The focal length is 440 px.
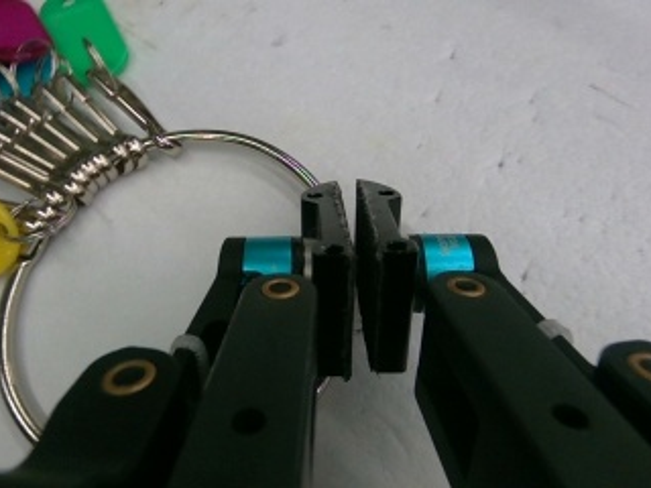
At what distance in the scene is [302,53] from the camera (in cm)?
14.1

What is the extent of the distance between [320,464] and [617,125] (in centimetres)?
12.4

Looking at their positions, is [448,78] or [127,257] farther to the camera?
[448,78]

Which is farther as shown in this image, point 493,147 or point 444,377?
point 493,147

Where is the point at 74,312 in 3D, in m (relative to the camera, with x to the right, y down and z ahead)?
(-0.061, 0.016, 0.105)

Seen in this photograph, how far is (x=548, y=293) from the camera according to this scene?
0.356 ft

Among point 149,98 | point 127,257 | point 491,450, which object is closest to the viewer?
point 491,450

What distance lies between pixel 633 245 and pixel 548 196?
0.024 m

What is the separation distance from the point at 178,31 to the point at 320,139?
2.56 inches

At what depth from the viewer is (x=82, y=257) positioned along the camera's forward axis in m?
0.110

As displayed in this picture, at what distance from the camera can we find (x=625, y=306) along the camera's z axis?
0.353 ft

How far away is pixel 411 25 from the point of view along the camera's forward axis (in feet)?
0.483

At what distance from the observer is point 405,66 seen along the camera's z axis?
0.457 feet

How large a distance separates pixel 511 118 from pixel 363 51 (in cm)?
5.0

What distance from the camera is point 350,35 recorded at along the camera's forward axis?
14.5cm

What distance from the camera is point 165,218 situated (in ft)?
0.377

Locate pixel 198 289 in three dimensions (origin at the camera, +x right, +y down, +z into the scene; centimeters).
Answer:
(-3.1, 1.1, 10.7)
